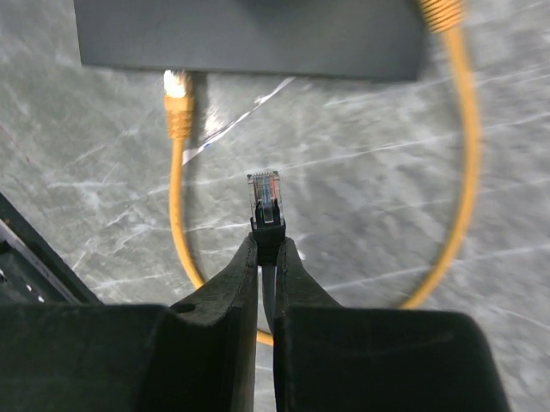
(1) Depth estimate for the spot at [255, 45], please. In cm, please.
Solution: Roughly 15.0cm.
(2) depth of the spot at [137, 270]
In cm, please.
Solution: Roughly 22.0cm.
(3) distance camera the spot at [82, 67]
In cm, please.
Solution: Roughly 18.5cm.
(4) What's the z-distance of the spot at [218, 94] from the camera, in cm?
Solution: Roughly 18.3cm.
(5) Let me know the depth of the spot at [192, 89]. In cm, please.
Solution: Roughly 18.3cm.
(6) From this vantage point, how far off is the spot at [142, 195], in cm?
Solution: Roughly 20.5cm.
